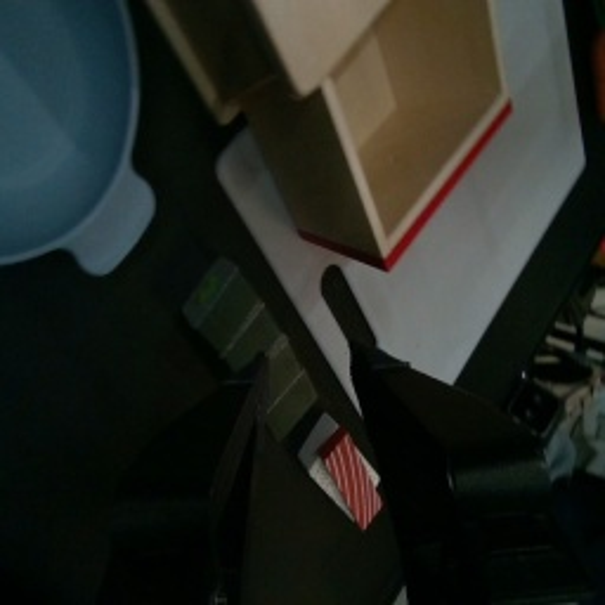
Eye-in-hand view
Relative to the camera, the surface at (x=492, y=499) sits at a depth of 2.8in.
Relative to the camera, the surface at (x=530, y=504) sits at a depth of 2.8in.
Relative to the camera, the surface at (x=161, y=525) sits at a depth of 2.7in.
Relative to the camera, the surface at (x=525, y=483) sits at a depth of 2.8in.
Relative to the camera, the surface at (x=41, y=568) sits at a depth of 7.8in.
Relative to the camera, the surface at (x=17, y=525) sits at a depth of 7.4in.
